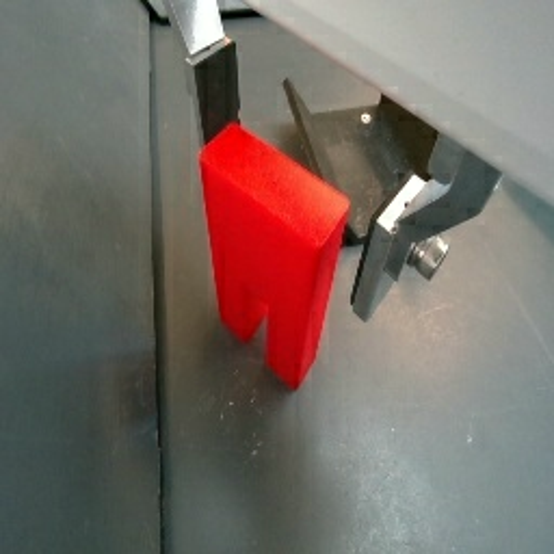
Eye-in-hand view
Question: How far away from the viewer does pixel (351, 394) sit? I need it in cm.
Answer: 20.4 centimetres

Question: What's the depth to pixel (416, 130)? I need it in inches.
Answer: 11.0 inches

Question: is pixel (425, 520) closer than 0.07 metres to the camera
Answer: no

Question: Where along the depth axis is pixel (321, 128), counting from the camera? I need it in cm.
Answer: 31.0 centimetres

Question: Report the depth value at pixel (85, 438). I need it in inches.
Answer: 6.0 inches

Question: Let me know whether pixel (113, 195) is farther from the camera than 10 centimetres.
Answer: yes

